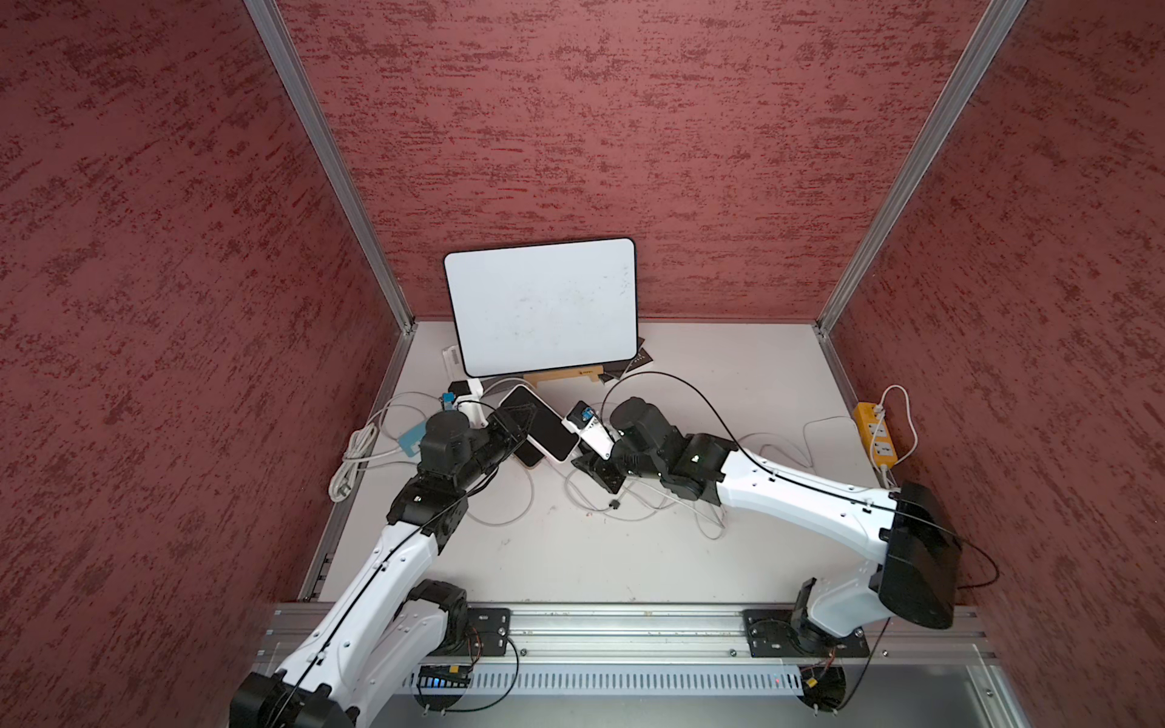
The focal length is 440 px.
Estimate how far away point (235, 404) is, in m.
0.682
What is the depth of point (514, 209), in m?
1.000
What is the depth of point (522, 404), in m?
0.763
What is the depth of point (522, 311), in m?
0.991
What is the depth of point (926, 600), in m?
0.426
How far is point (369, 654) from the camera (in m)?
0.455
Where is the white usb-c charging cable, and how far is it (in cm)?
(531, 481), 93.5 cm
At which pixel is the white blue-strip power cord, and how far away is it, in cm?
(364, 435), 99.9 cm
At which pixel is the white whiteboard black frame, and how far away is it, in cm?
(531, 306), 99.2 cm
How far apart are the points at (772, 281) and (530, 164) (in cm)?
68.7
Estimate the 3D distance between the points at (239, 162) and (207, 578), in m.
0.627
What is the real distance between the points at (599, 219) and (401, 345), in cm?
66.3
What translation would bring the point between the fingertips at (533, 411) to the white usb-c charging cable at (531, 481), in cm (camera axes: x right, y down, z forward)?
-2.8, 16.8, 15.8
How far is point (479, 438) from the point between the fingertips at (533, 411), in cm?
12.7
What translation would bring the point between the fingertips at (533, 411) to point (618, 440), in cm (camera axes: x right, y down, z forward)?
14.6, 3.7, -8.5
